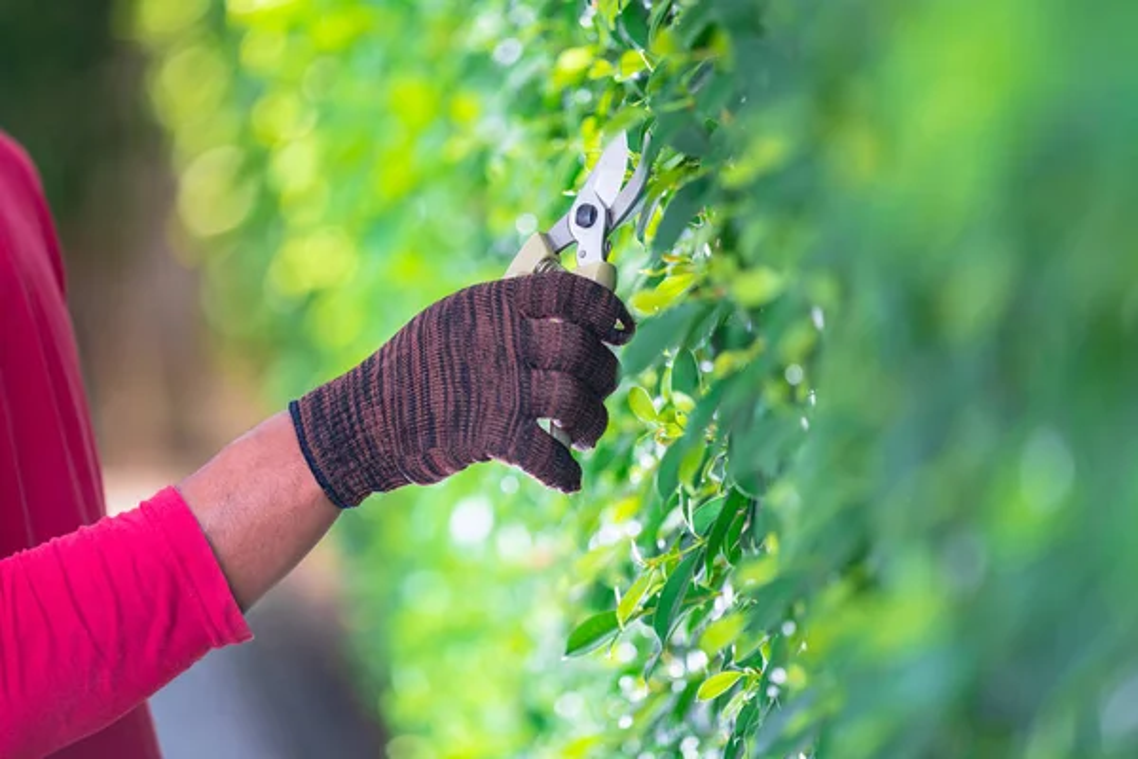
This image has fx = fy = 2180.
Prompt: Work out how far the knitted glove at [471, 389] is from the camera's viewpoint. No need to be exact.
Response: ~46 inches

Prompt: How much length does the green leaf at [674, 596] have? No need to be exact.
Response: ~2 inches

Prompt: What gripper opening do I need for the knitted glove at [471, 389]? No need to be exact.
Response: ~4 inches

